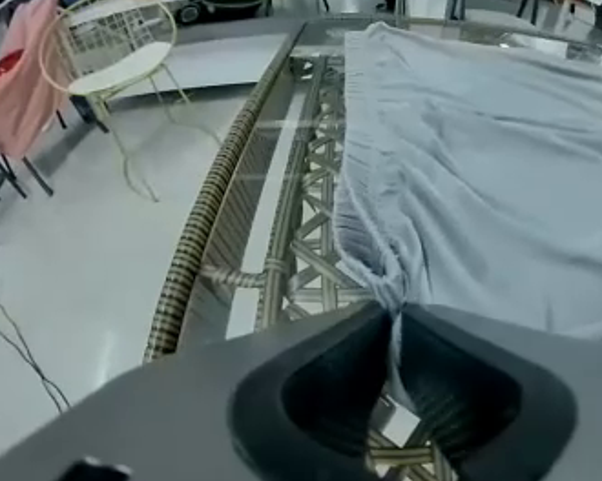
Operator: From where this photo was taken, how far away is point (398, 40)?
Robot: ~26.5 centimeters
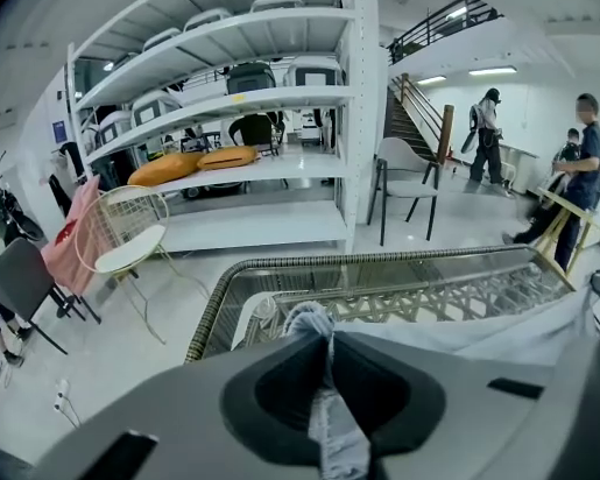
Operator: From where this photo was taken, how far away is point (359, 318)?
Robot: ~17.9 centimeters
